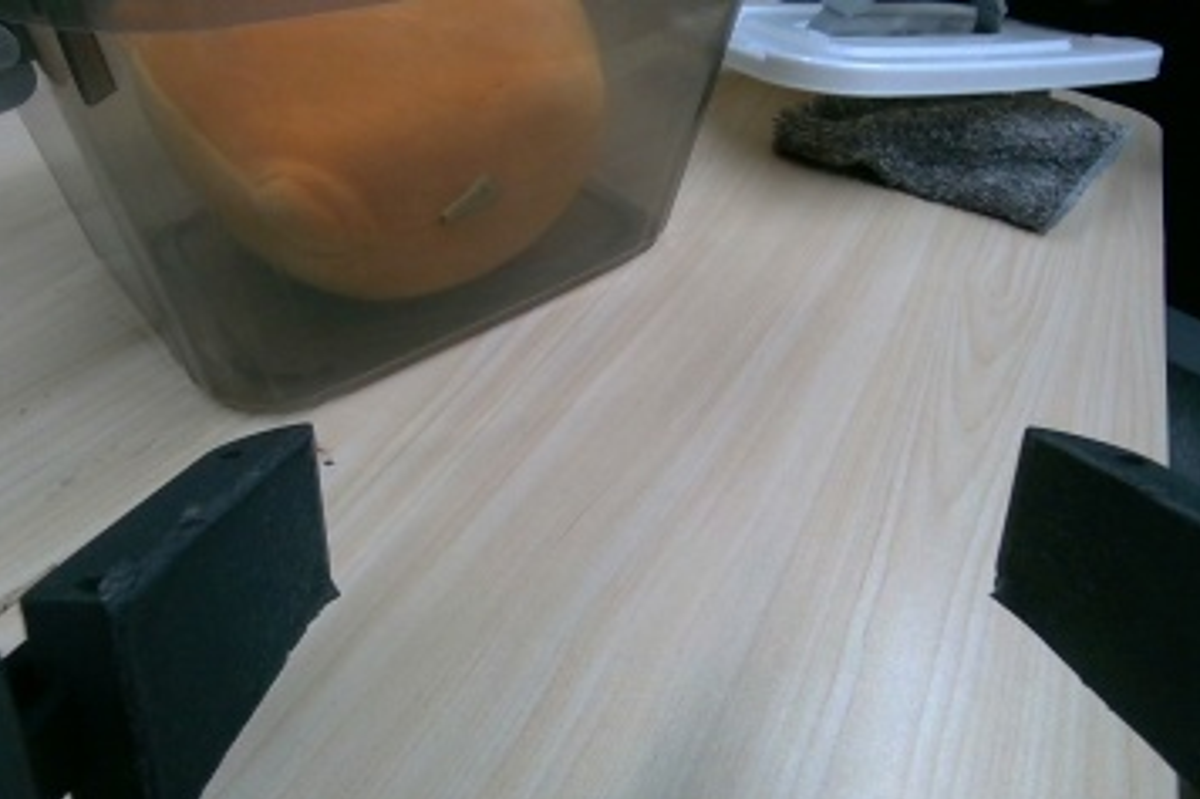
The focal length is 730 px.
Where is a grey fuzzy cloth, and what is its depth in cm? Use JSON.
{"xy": [999, 156], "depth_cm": 38.0}
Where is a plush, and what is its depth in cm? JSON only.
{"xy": [379, 129], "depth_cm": 18.1}
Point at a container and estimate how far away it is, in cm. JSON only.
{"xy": [355, 173], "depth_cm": 18.4}
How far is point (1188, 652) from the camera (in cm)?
6.3
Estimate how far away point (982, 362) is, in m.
0.286
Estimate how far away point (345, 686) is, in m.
0.173
